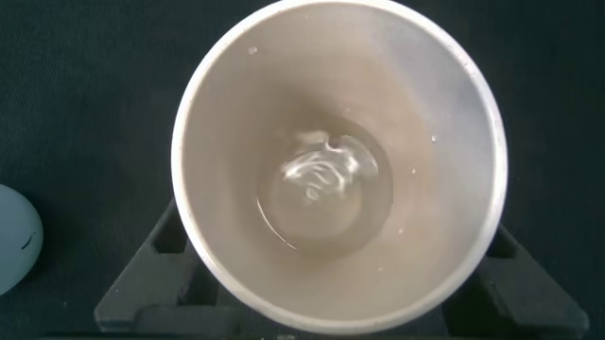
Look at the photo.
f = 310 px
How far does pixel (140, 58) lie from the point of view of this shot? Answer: 19.1 cm
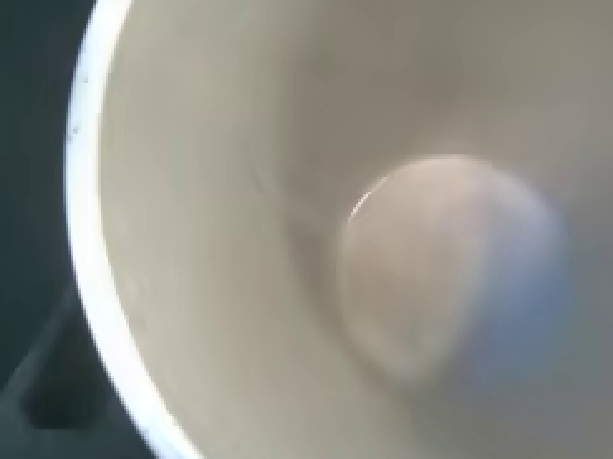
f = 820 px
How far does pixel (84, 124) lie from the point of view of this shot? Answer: 7.1 cm
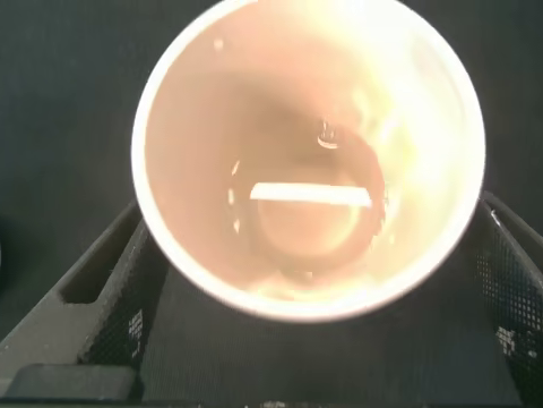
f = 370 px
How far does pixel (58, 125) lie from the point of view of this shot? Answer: 20.4 cm
